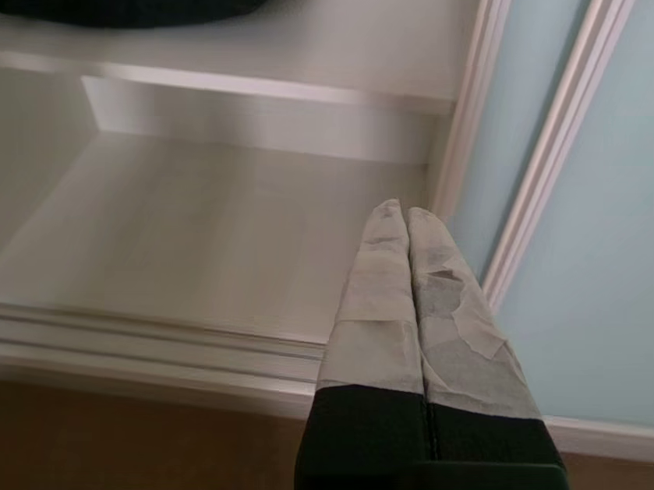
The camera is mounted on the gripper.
**How far away does the spot at (253, 216) sit from the point where this was shot, in m? Format: JSON**
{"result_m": 0.937}

**What depth does the camera see the floor track @ (127, 341) at, in m? Format: JSON**
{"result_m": 0.769}

**Depth to the spot at (191, 452), please. Use m. Format: JSON**
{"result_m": 0.723}

**Which is closer: the spot at (411, 196), the spot at (542, 187)? Format: JSON**
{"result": "spot at (542, 187)"}

